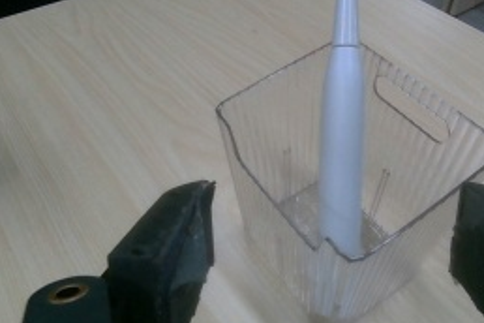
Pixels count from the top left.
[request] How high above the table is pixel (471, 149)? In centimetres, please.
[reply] 10.5cm
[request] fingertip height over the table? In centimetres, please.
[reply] 15.3cm
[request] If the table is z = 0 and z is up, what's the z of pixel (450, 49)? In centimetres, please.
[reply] 0.0cm
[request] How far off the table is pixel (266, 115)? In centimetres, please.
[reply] 8.7cm
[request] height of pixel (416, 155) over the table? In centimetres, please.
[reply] 7.9cm
